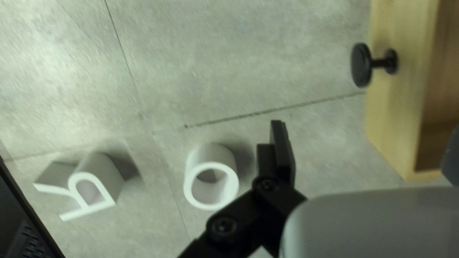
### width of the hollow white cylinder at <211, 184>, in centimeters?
Roughly 6 cm.

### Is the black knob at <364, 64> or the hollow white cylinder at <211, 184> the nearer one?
That would be the black knob.

